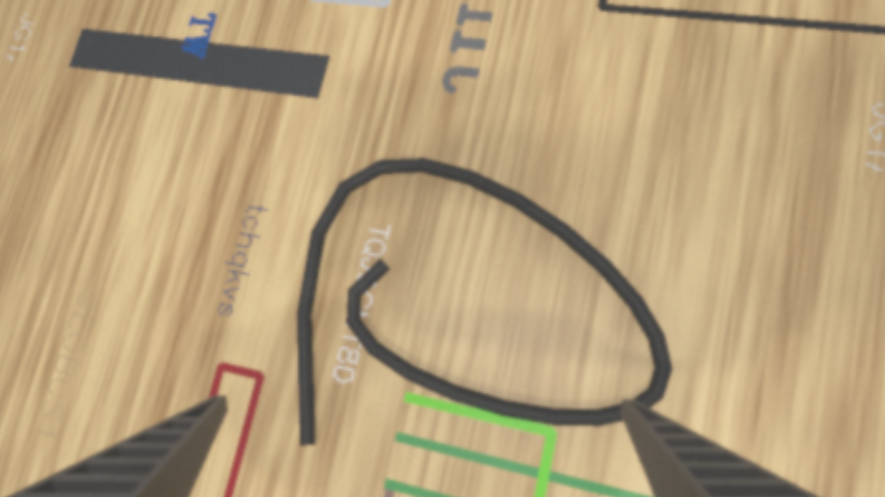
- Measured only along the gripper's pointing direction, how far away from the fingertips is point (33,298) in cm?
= 11.0
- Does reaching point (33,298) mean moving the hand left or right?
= left
